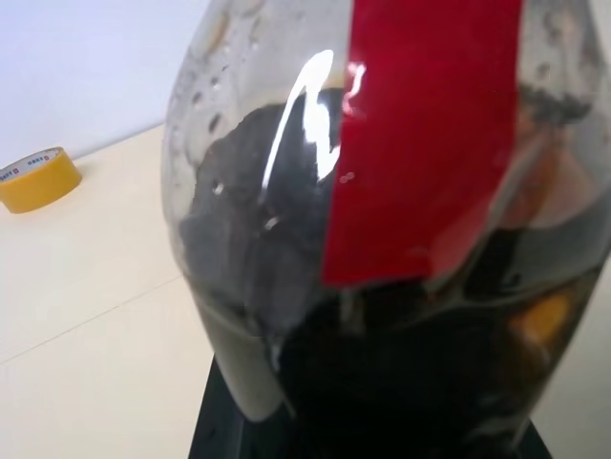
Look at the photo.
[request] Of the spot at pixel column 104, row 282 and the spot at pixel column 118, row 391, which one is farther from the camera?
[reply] spot at pixel column 104, row 282
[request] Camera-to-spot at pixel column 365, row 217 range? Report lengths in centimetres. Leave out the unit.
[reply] 11.5
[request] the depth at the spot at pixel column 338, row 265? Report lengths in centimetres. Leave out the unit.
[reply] 11.0
